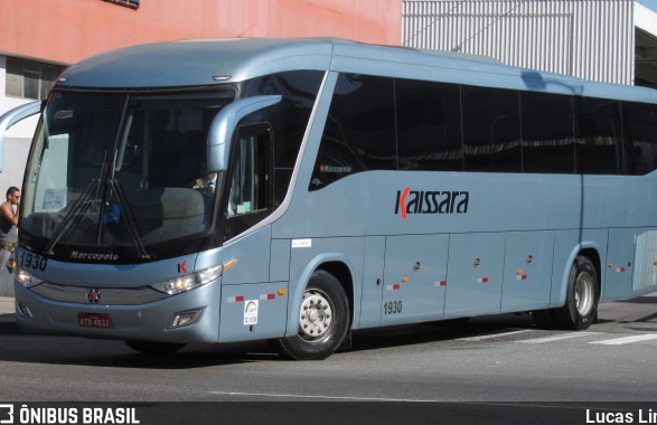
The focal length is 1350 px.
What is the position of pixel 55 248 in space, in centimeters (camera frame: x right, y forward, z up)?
(-282, 1393, -38)

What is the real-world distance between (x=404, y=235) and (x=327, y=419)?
21.1ft

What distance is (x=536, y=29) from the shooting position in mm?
52187

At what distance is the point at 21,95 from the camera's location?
25.4 metres

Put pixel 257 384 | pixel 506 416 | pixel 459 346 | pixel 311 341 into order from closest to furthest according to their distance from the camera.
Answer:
pixel 506 416
pixel 257 384
pixel 311 341
pixel 459 346

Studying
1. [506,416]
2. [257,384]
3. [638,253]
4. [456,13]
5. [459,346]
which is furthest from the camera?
[456,13]

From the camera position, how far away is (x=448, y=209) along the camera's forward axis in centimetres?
1722

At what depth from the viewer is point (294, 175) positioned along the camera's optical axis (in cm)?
1456

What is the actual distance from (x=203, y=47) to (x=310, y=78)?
1240 mm

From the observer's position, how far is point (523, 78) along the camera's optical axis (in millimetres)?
19211

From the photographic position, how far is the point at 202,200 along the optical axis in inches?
533

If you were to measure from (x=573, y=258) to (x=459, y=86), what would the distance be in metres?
4.16

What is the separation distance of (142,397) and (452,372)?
12.9 feet

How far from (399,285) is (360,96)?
2.40 metres

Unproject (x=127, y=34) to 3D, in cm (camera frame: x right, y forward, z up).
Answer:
(-414, 2770, 367)

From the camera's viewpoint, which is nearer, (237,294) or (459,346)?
(237,294)

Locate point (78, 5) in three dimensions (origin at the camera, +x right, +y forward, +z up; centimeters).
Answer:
(-488, 2632, 406)

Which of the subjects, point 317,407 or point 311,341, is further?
point 311,341

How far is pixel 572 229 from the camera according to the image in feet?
66.5

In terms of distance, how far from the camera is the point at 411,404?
11235mm

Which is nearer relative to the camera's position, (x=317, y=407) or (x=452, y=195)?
(x=317, y=407)

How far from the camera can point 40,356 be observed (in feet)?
50.6

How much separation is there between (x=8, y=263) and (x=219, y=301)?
9.50 m
